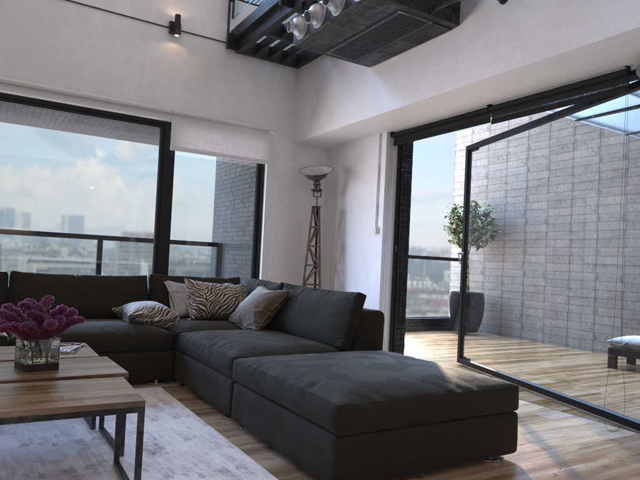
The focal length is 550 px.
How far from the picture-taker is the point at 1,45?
424 centimetres

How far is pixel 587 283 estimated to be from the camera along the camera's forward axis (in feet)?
11.9

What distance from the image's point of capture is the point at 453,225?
8.59 m

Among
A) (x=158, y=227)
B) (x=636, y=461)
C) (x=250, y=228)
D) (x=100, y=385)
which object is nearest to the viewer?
(x=100, y=385)

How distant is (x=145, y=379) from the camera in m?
3.61

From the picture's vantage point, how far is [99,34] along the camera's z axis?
461 cm

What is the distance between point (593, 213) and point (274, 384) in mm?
2456

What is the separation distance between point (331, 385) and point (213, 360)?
109 cm

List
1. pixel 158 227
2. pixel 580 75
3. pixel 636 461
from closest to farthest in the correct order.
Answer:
pixel 636 461 < pixel 580 75 < pixel 158 227

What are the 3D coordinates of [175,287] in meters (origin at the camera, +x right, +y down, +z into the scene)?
(-1.13, 0.30, 4.34)

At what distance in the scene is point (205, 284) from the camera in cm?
428

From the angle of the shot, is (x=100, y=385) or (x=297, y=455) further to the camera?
(x=297, y=455)

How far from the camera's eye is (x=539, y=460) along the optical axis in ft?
8.30

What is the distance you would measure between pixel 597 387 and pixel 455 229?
173 inches

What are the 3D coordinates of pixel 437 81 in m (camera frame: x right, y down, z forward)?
(0.81, -1.15, 3.82)

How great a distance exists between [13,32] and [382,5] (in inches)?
114

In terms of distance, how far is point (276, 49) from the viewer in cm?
524

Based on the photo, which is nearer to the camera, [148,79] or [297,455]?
[297,455]

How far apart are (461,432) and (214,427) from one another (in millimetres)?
1227

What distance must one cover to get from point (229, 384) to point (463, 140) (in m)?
6.66

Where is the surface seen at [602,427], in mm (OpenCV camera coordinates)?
(1608, 1016, 3151)

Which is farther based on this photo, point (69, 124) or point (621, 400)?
point (69, 124)

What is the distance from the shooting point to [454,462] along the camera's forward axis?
2.32 m
